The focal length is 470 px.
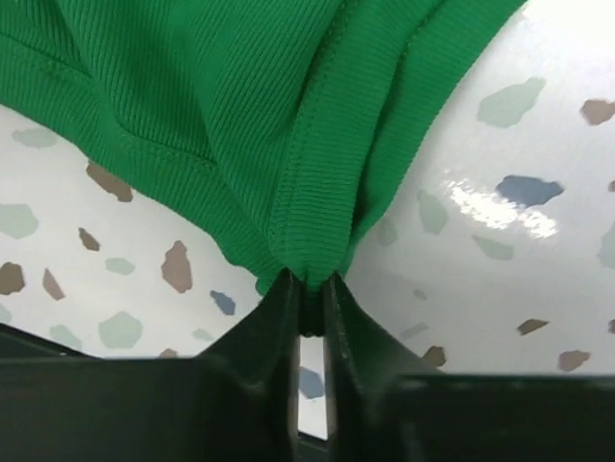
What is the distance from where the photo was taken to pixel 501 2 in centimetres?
12.3

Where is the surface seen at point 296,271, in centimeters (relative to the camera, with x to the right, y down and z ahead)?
(-0.3, 1.2, 13.6)

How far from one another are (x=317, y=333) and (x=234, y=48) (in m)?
0.083

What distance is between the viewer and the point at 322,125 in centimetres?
12.7

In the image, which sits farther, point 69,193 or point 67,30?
point 69,193

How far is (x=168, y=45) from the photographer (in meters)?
0.138

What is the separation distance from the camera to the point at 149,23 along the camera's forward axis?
13.7 centimetres

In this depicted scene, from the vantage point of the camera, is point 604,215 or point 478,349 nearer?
point 604,215

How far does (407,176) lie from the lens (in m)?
0.151

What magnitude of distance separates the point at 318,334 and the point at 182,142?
71mm

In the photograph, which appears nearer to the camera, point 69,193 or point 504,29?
point 504,29

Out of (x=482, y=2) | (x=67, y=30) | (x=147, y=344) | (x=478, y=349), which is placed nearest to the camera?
(x=482, y=2)

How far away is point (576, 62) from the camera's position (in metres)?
0.132

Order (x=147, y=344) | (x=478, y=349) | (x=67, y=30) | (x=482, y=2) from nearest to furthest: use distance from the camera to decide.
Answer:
(x=482, y=2) < (x=67, y=30) < (x=478, y=349) < (x=147, y=344)

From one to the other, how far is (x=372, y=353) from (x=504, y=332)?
0.339 feet

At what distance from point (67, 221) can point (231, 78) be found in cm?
9.4

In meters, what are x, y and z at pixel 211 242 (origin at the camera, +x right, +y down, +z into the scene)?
(-0.035, 0.004, 0.170)

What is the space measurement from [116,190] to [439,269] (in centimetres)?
11.7

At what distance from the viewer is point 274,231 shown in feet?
0.443

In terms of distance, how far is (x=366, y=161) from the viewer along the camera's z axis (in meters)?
0.140

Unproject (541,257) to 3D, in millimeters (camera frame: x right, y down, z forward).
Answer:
(78, 9, 153)

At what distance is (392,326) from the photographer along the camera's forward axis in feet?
0.561
